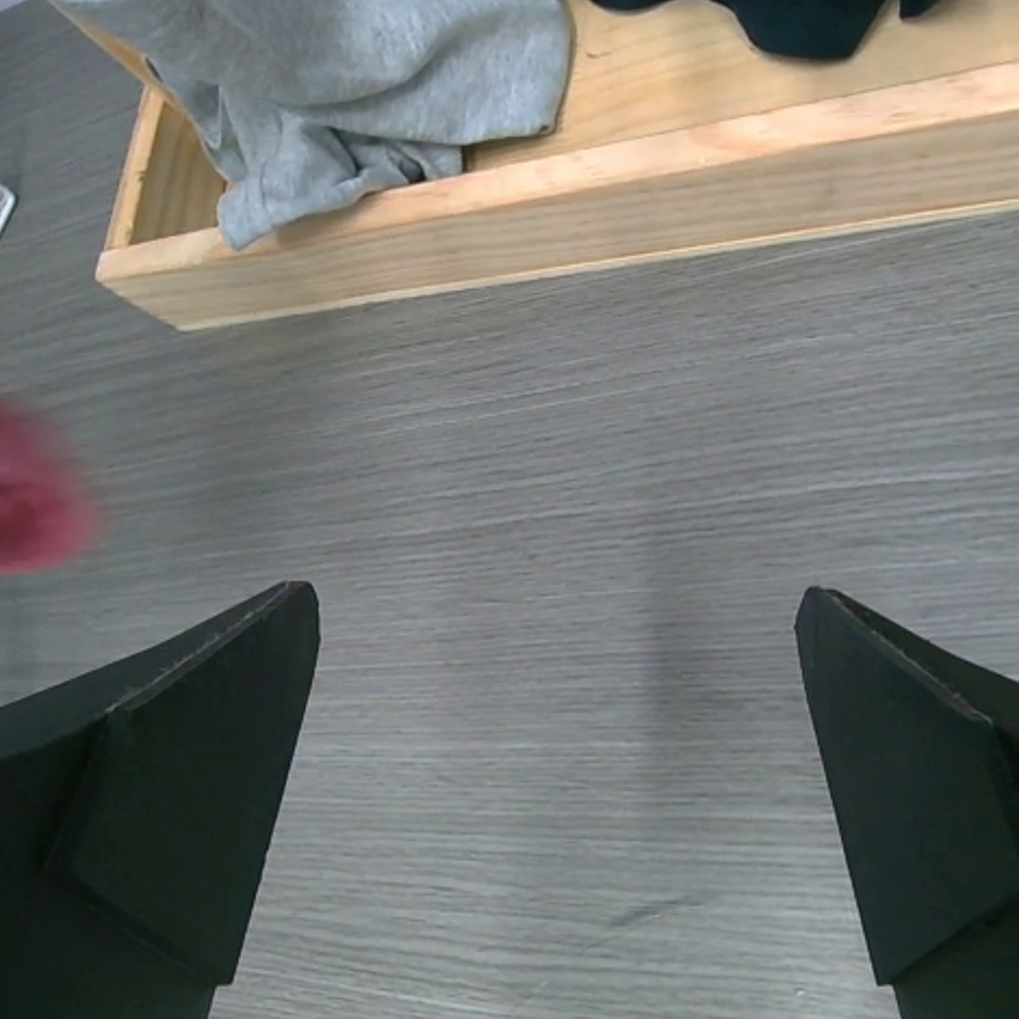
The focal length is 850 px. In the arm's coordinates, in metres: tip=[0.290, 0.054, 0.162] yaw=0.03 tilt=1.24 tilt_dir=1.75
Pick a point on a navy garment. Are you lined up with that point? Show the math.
Navy garment: pixel (818, 22)
Going straight down, the gripper lands at: (740, 696)
Gap right in the image: about 0.052 m
Gap up in the image: about 0.238 m
Image right, in the arm's axes = (cos(yaw), sin(yaw)) = (cos(0.03), sin(0.03)) = (1.000, 0.030)
Image up, in the arm's axes = (-sin(yaw), cos(yaw)) = (-0.030, 1.000)
Move = gap right * image right + gap up * image up = 0.052 * (1.000, 0.030) + 0.238 * (-0.030, 1.000) = (0.045, 0.240) m
New position = tip + move = (0.290, 0.054) + (0.045, 0.240) = (0.335, 0.294) m
Distance to move = sqrt(0.045^2 + 0.240^2) = 0.244 m
Lined up (within 0.02 m)? 0.244 >= 0.02, so no
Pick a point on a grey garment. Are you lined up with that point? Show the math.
Grey garment: pixel (328, 94)
Going straight down, the gripper lands at: (740, 696)
Gap right in the image: about -0.118 m
Gap up in the image: about 0.212 m
Image right, in the arm's axes = (cos(yaw), sin(yaw)) = (cos(0.03), sin(0.03)) = (1.000, 0.030)
Image up, in the arm's axes = (-sin(yaw), cos(yaw)) = (-0.030, 1.000)
Move = gap right * image right + gap up * image up = -0.118 * (1.000, 0.030) + 0.212 * (-0.030, 1.000) = (-0.124, 0.208) m
New position = tip + move = (0.290, 0.054) + (-0.124, 0.208) = (0.166, 0.262) m
Distance to move = sqrt((-0.124)^2 + 0.208^2) = 0.242 m
Lined up (within 0.02 m)? 0.242 >= 0.02, so no
